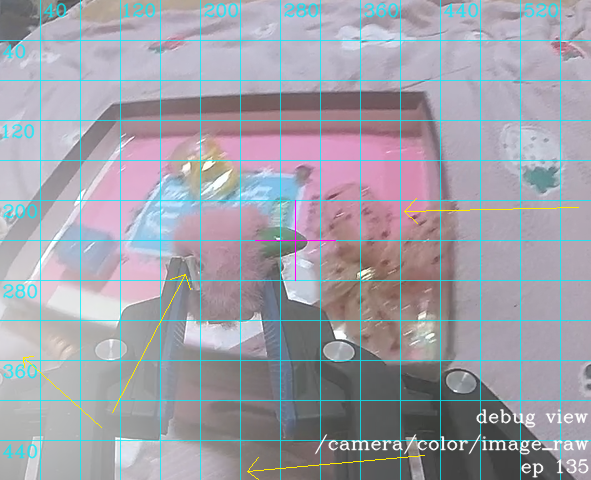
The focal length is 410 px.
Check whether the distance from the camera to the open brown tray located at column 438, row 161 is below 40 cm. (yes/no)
yes
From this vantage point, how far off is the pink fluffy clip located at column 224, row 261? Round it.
Relative to the camera, the pink fluffy clip located at column 224, row 261 sits at a depth of 12 cm.
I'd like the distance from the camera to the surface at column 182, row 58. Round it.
The distance between the camera and the surface at column 182, row 58 comes out to 48 cm.
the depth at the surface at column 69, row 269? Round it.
Relative to the camera, the surface at column 69, row 269 sits at a depth of 28 cm.
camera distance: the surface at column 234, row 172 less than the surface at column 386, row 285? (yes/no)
no
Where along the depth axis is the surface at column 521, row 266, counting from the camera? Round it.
The surface at column 521, row 266 sits 23 cm from the camera.
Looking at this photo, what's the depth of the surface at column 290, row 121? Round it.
The distance between the lens and the surface at column 290, row 121 is 35 cm.
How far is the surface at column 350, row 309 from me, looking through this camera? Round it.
From the lens, the surface at column 350, row 309 is about 22 cm away.
